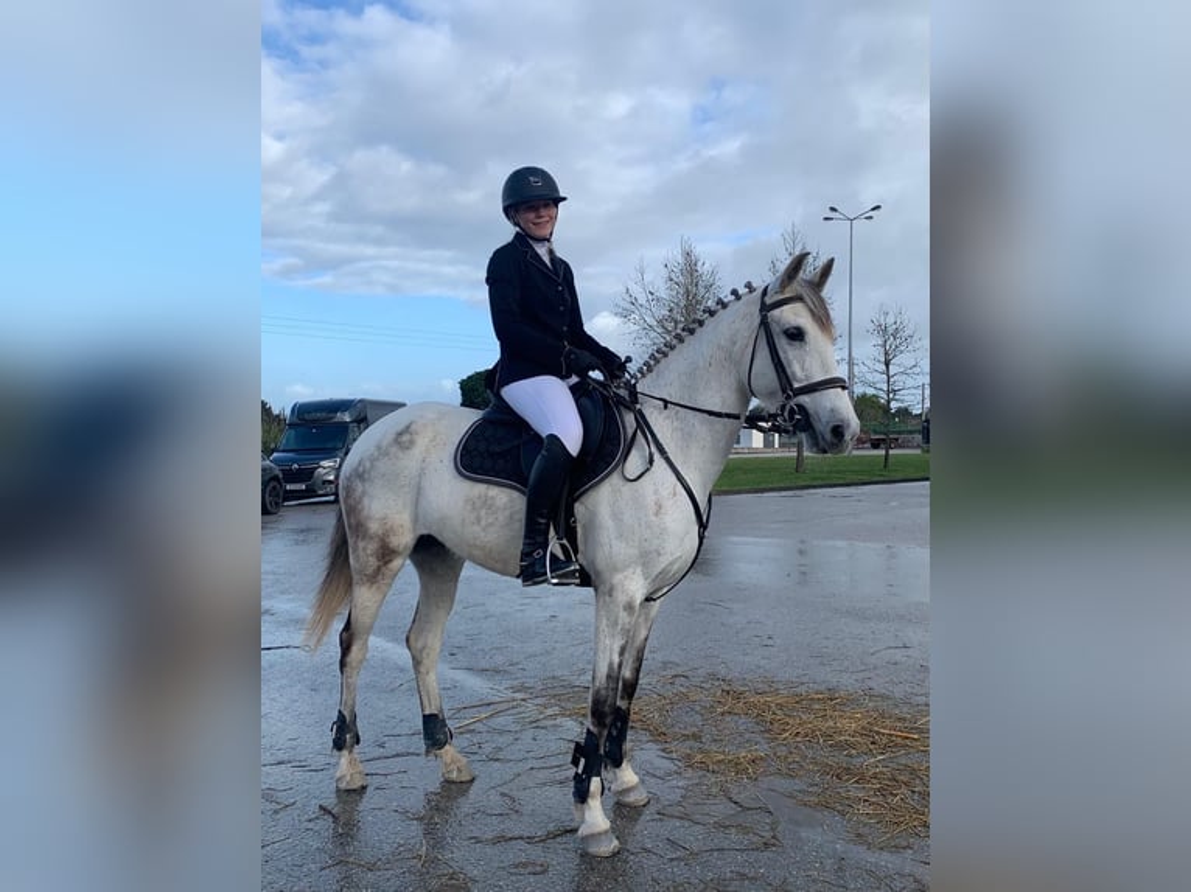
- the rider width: 0.37m
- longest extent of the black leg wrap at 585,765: 0.22m
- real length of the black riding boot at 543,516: 0.46m
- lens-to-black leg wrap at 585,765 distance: 2.99m
